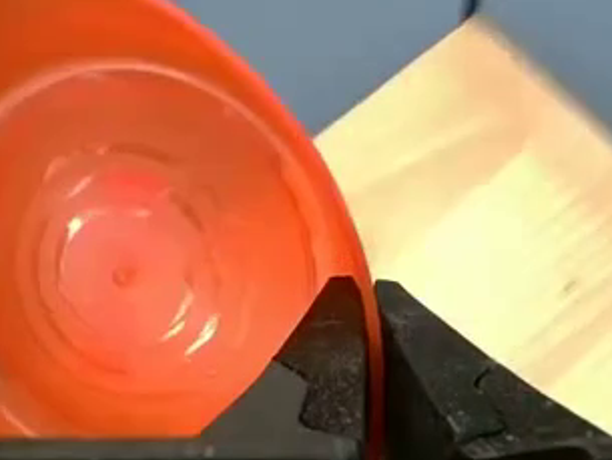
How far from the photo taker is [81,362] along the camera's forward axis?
0.155m

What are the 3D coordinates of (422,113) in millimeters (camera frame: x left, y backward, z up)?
(-60, -330, 60)

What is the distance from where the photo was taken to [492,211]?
310 millimetres

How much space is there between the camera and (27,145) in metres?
0.145

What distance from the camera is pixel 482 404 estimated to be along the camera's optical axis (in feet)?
0.215

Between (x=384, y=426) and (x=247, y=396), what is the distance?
0.028 m

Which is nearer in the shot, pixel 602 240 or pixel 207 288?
pixel 207 288

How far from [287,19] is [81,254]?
29.0cm

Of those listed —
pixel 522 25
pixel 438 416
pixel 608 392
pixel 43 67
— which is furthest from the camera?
pixel 522 25

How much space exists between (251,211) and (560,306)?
201mm

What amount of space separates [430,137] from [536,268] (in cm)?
8.2

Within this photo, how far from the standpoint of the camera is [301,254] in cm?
13.6

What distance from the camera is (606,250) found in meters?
0.295

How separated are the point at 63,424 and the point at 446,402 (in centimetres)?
11.6

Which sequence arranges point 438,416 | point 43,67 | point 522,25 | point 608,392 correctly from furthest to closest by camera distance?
point 522,25 → point 608,392 → point 43,67 → point 438,416

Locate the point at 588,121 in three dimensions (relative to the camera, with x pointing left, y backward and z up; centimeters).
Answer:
(-13.9, -31.5, 5.3)

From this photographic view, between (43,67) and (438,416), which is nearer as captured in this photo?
(438,416)

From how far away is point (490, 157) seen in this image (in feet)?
1.043

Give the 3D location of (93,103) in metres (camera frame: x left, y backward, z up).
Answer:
(0.046, -0.140, 0.028)

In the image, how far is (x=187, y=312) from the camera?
150 mm

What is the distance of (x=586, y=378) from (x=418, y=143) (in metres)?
0.133

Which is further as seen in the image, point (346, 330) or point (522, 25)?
point (522, 25)

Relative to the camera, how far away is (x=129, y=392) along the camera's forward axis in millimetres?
153
